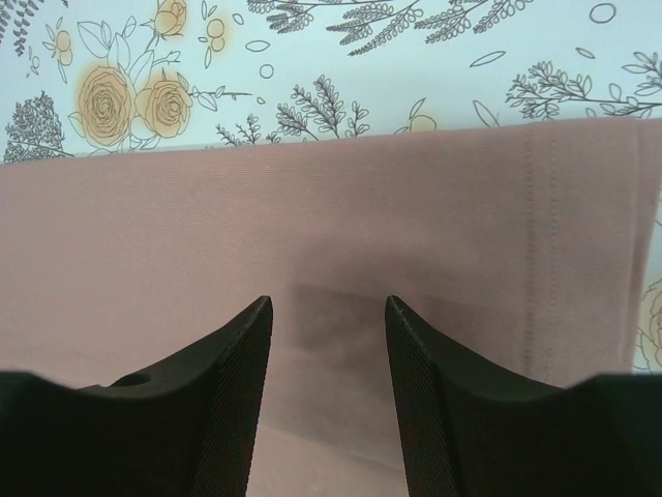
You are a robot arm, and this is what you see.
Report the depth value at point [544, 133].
129 millimeters
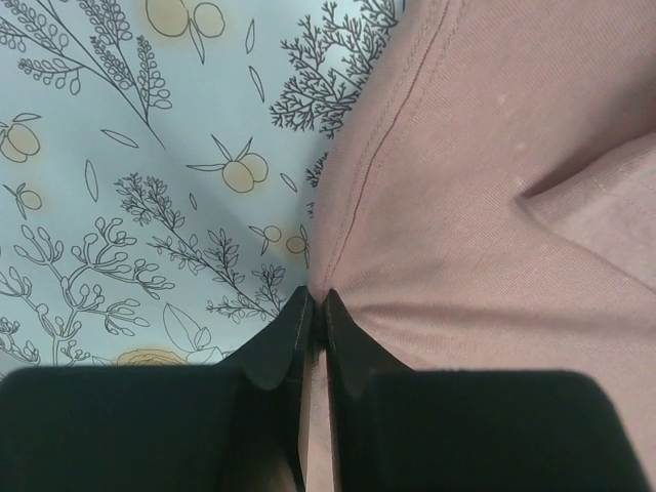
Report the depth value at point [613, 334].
160 millimeters
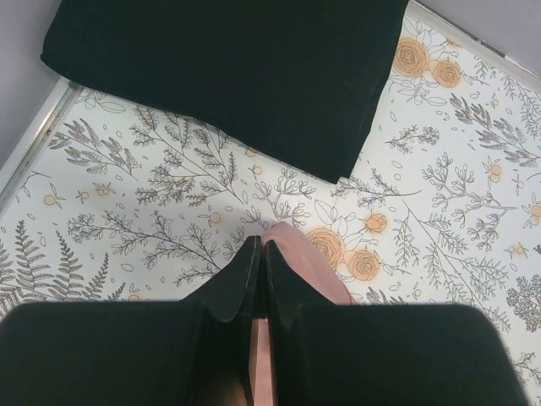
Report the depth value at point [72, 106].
277 millimeters
